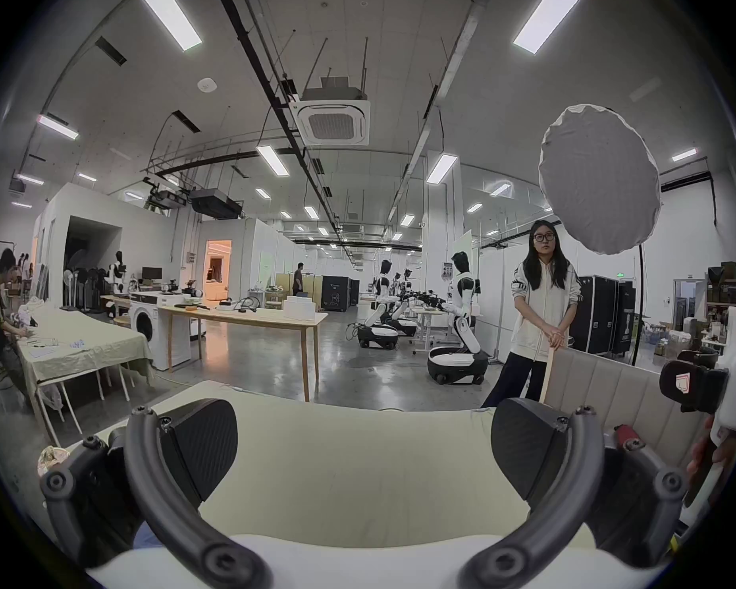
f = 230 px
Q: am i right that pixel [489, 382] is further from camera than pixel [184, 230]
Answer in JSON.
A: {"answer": false}
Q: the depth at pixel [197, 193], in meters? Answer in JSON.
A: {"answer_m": 4.79}
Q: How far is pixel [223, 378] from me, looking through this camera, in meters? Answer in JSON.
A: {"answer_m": 2.01}
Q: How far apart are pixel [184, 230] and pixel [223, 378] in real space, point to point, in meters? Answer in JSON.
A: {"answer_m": 6.22}
